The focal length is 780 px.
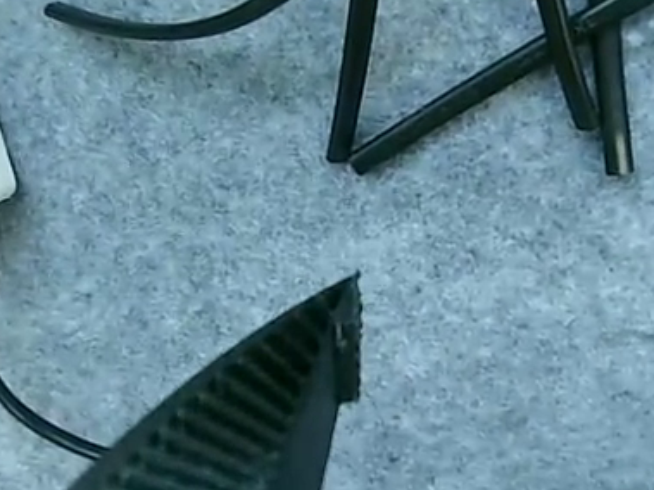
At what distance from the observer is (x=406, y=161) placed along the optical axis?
170mm

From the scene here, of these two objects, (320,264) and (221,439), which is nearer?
(221,439)

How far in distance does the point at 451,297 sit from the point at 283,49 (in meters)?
0.067

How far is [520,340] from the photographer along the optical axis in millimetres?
174

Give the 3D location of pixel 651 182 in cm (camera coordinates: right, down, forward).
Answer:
(6.6, -1.3, 15.4)

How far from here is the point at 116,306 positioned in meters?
0.209

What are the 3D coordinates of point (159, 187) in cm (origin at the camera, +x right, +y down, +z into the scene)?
(-4.0, -1.4, 19.3)

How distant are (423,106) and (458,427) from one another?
0.252ft

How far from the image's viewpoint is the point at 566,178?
15.9 centimetres

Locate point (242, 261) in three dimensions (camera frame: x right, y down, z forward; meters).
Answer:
(-0.020, 0.004, 0.192)

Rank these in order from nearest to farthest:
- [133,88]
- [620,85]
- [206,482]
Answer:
[206,482] < [620,85] < [133,88]

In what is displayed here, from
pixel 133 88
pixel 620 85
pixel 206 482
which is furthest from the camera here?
pixel 133 88

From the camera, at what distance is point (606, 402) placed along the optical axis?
0.171m

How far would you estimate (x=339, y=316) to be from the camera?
0.126m

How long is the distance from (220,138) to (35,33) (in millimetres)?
52

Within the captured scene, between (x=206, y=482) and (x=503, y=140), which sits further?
(x=503, y=140)

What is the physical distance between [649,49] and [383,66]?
0.054 m

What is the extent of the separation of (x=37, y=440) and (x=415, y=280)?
12.6cm

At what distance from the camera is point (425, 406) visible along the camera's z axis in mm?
187

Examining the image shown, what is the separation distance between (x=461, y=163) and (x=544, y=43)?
31mm

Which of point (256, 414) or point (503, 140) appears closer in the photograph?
point (256, 414)

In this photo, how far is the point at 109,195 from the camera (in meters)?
0.198

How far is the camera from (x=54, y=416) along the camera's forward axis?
0.227 m
